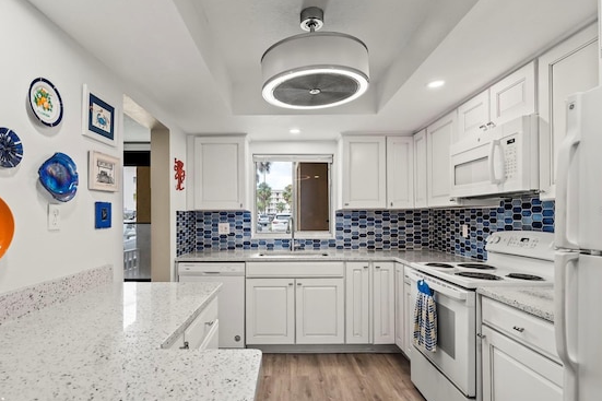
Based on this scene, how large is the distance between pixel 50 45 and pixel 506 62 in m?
2.28

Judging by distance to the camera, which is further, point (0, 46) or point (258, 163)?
point (258, 163)

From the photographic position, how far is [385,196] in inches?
131

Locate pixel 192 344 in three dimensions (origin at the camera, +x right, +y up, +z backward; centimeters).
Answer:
(-46, -61, -132)

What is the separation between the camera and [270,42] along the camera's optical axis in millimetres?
2061

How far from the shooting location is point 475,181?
2139mm

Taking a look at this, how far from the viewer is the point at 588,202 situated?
1.02 metres

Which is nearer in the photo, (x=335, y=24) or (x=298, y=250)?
(x=335, y=24)

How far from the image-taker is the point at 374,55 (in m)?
2.28

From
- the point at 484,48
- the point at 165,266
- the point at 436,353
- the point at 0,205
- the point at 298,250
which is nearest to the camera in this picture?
the point at 0,205

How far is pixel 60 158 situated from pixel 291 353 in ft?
8.08

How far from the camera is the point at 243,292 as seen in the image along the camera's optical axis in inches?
115

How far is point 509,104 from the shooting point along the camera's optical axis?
195 cm

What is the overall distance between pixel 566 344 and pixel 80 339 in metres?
1.54

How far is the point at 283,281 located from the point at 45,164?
209 cm

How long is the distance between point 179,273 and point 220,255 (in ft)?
1.43

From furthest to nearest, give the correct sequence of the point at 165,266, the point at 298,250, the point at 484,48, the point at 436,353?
1. the point at 298,250
2. the point at 165,266
3. the point at 436,353
4. the point at 484,48

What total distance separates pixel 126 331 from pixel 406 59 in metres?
2.11

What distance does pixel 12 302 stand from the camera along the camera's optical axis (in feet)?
3.65

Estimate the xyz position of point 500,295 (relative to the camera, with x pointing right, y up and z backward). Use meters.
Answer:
(0.97, -0.46, -1.59)

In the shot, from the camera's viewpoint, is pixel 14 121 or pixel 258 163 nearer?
pixel 14 121

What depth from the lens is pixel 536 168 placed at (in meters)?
1.73

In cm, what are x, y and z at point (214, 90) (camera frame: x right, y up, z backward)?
(-58, 74, -215)
